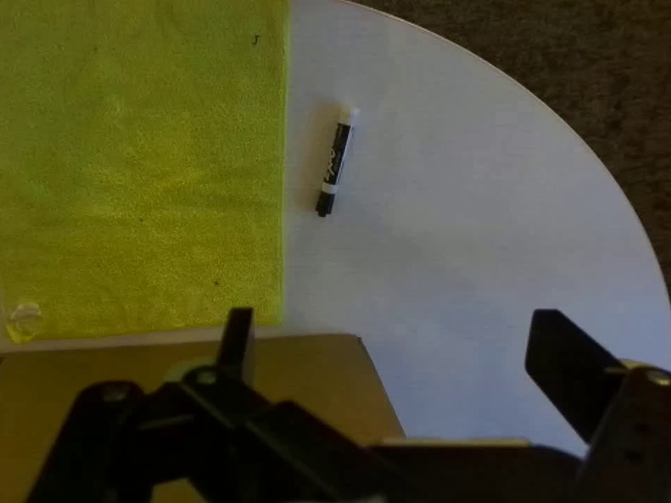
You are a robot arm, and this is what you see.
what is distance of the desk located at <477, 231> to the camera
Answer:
0.614 meters
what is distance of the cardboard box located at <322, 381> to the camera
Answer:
0.545 meters
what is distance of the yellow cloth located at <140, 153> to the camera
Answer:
0.521 meters
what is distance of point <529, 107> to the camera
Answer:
0.566 meters
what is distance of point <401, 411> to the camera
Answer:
0.696 meters
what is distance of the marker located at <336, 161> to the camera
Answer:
0.547 meters
